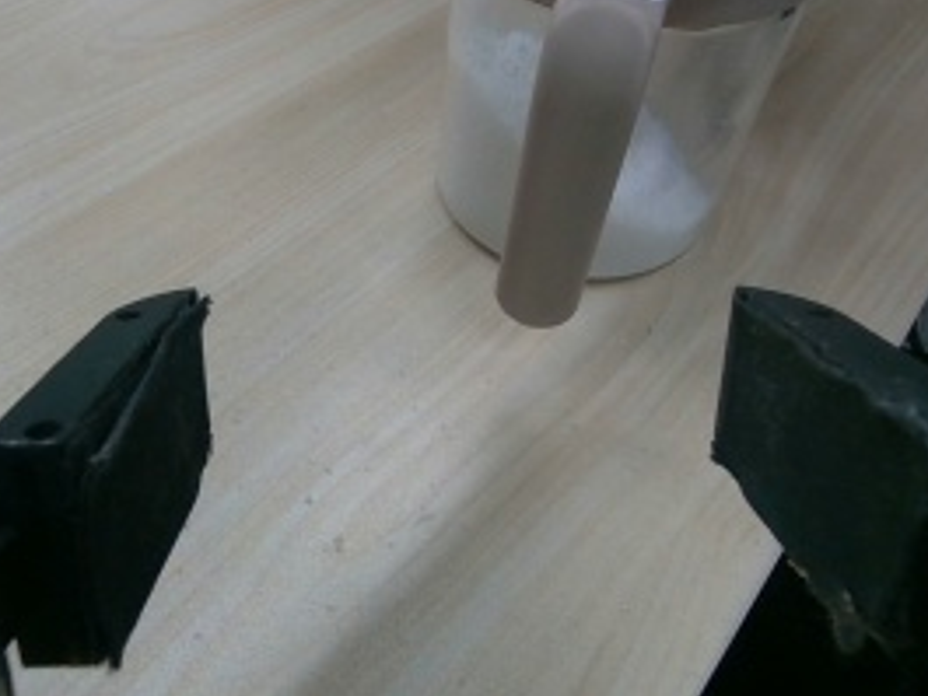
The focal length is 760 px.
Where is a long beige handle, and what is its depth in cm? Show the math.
Position in the image: (604, 26)
Edges: (523, 147), (619, 169)
Span in the image = √((619 − 523)² + (169 − 147)²) = 98 px
True span ≈ 1.7 cm
Depth = focal length × true span ÷ span in the image = 760 × 1.7 ÷ 98 = 13.2 cm
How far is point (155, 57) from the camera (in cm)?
26.1
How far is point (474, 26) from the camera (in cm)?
16.5
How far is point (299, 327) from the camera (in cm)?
18.7
